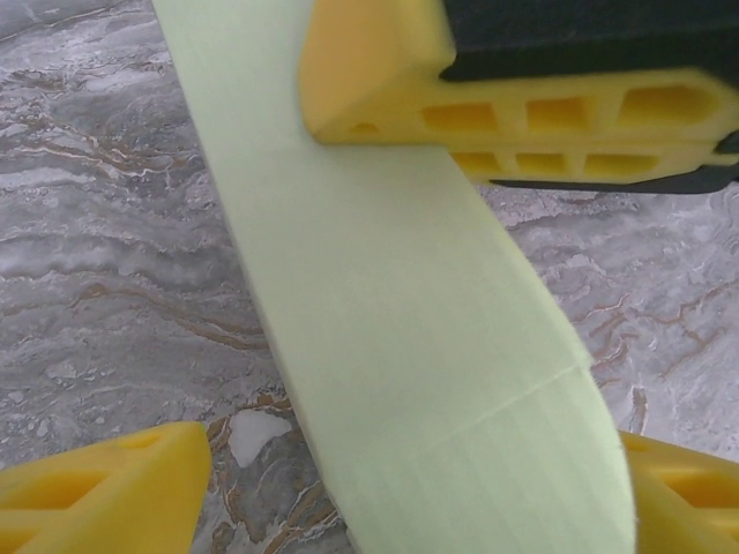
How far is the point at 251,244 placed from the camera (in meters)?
0.08

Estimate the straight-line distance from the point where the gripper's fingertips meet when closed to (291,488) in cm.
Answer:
7.7

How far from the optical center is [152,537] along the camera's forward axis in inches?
2.88

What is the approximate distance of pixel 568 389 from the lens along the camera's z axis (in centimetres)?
6.3

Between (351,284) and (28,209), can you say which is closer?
(351,284)

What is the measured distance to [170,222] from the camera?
0.682 ft

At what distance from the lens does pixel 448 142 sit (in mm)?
70

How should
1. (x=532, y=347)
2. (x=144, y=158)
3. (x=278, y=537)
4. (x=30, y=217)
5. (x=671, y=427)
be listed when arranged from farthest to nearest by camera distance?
(x=144, y=158) → (x=30, y=217) → (x=671, y=427) → (x=278, y=537) → (x=532, y=347)

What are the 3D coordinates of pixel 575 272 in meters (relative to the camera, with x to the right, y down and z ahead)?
(0.095, -0.002, 0.215)

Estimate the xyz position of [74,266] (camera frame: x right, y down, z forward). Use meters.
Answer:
(-0.128, -0.005, 0.190)

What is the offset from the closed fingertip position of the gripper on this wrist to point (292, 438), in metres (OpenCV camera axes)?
(-0.031, 0.023, 0.069)

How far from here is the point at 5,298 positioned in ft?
0.59

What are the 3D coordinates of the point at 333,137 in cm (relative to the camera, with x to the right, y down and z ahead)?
(-0.7, -2.3, 7.5)

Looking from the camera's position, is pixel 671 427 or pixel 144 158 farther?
pixel 144 158

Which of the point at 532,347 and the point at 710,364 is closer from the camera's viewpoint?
the point at 532,347

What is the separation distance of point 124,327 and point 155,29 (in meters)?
0.21

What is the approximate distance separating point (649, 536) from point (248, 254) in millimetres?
73

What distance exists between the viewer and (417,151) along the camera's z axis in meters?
0.07

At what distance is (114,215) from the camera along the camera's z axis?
207mm

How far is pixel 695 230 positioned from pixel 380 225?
0.24 meters

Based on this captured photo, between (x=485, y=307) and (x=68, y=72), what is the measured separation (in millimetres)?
297

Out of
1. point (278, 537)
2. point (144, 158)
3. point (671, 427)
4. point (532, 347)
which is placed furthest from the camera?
point (144, 158)

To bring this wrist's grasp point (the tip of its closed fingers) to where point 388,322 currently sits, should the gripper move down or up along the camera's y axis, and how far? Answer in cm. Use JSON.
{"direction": "up", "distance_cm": 2.8}

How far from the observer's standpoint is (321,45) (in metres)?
0.07

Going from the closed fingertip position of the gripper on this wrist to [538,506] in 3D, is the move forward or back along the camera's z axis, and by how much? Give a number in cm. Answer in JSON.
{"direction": "back", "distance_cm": 3.3}

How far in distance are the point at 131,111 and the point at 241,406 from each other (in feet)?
0.59

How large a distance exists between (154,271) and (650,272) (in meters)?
0.23
